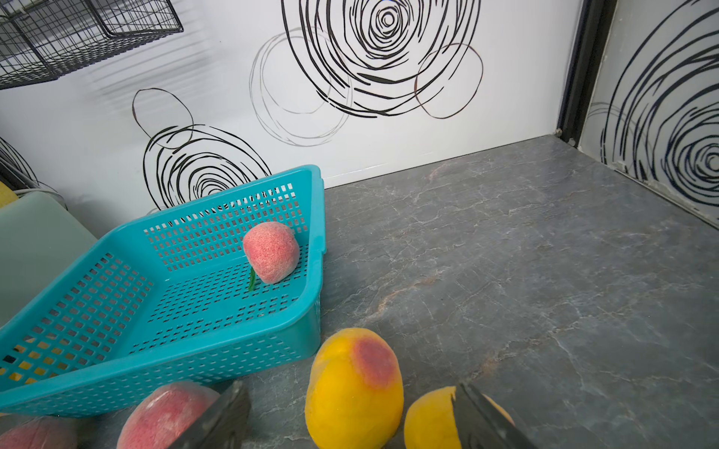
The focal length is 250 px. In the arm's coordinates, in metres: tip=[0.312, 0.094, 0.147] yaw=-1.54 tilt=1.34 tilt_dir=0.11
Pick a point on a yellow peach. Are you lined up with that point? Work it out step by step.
Yellow peach: pixel (354, 388)
Going straight down, the gripper lands at: (401, 434)
Gap right in the image ≈ -0.025 m
Gap up in the image ≈ 0.020 m
Image right, in the arm's axes = (cos(yaw), sin(yaw)) = (cos(-1.54), sin(-1.54)) = (0.031, -1.000)
Image up, in the arm's axes = (-sin(yaw), cos(yaw)) = (1.000, 0.031)
Move = gap right × image right + gap up × image up = -0.025 × (0.031, -1.000) + 0.020 × (1.000, 0.031) = (0.019, 0.026) m
Target = tip + move = (0.312, 0.094) + (0.019, 0.026) = (0.331, 0.120) m
Length of the move = √(0.019² + 0.026²) = 0.032 m
Lined up (within 0.02 m)? 0.032 ≥ 0.02, so no
